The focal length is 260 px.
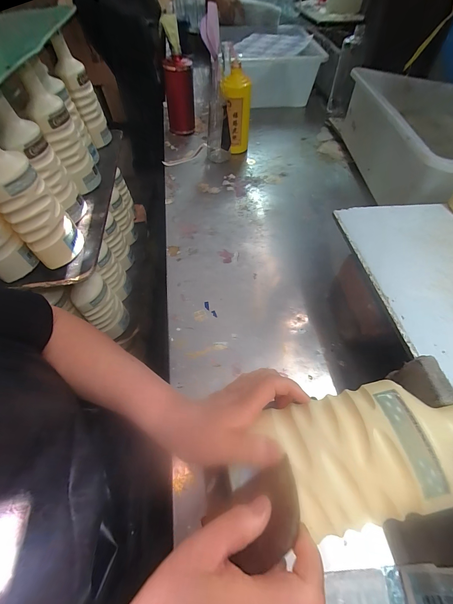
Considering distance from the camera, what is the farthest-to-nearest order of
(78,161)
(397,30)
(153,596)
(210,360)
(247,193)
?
(397,30), (247,193), (78,161), (210,360), (153,596)

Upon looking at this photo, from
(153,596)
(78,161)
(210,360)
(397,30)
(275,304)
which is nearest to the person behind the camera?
(153,596)

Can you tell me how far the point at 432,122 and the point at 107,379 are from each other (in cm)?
89.9

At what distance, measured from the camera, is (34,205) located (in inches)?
15.92

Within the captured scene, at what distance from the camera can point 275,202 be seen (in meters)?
0.658

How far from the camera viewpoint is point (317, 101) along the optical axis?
938 millimetres

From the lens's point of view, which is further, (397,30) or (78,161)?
(397,30)

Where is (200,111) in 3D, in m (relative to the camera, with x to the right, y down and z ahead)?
(-0.087, -0.637, 0.878)

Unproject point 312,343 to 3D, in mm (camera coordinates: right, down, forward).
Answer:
(144, 70, 440)

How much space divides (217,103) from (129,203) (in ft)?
1.414

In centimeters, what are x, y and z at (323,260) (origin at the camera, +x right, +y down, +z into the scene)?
(20.6, -8.9, 56.1)

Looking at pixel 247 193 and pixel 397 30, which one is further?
pixel 397 30

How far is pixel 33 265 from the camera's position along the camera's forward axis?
19.42 inches

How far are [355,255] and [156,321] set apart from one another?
0.721 metres

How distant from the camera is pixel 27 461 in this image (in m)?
0.198

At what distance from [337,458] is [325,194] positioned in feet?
2.081

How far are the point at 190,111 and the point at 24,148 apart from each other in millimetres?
516

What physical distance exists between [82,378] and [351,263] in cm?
40.2

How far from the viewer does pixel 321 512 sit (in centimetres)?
20.7

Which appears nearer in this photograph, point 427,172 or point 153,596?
point 153,596

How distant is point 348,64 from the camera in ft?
2.604

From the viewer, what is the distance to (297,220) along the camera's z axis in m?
0.613

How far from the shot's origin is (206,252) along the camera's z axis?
21.72 inches
